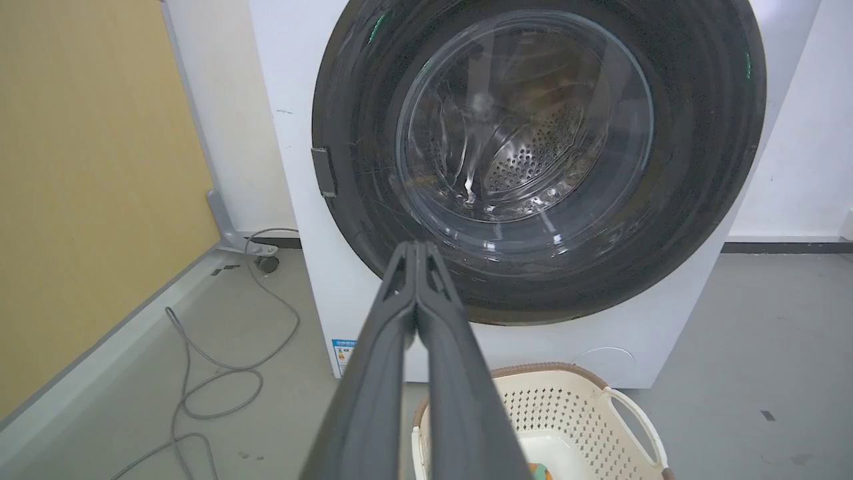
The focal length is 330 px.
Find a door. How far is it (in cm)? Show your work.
Location: (692, 153)
Edges: (314, 163), (752, 163)
Span in the image = 752 − 314 = 438 px
Actual span ≈ 48.9 cm
Depth = focal length × actual span ÷ span in the image = 330 × 48.9 ÷ 438 = 36.8 cm
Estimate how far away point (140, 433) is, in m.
0.591
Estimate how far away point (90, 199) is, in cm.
65.9
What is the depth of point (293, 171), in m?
0.433
